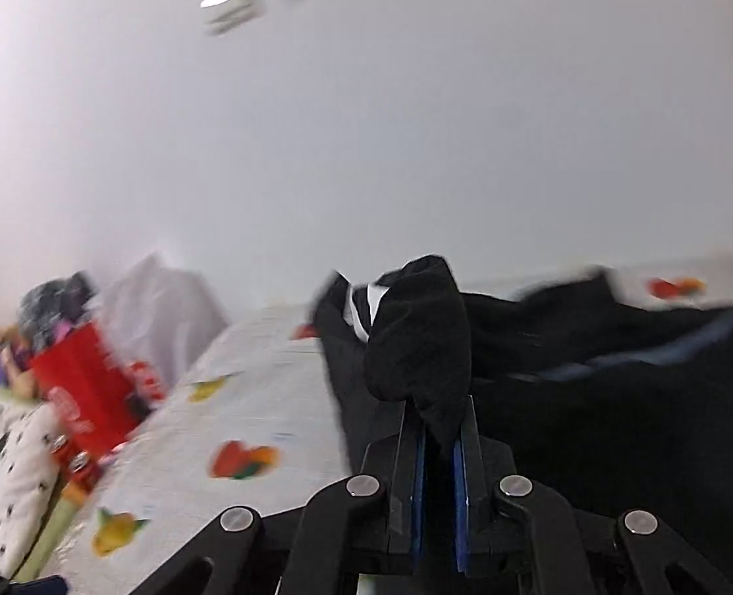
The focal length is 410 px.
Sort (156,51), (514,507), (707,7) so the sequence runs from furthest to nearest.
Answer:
1. (156,51)
2. (707,7)
3. (514,507)

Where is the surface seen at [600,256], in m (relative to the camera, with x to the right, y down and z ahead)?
(0.315, -0.058, 0.492)

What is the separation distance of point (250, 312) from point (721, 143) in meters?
0.797

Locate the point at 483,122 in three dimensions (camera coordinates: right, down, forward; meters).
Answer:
(0.140, -0.224, 0.472)

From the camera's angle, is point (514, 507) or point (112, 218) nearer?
point (514, 507)

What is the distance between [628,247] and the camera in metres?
0.474

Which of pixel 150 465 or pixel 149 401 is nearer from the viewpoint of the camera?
pixel 150 465

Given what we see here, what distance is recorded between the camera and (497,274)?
0.553m

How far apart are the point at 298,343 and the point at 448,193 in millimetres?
290

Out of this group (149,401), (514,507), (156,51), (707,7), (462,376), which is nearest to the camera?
(514,507)

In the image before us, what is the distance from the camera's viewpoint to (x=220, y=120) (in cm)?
58.2

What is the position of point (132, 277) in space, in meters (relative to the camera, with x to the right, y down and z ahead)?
(-0.421, -0.036, 0.647)

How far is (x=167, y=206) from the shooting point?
68.7cm

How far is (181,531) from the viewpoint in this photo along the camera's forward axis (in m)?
0.309

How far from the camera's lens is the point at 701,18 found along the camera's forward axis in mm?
300

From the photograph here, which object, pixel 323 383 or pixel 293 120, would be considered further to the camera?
pixel 293 120

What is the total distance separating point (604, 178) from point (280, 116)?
0.458 meters

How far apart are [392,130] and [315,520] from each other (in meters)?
0.519

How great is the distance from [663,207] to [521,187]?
20.2 centimetres

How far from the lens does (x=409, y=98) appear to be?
0.487 metres

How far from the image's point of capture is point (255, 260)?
673 millimetres

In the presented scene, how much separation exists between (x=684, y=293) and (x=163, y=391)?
85.3 centimetres

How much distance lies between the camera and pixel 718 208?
40.1 centimetres
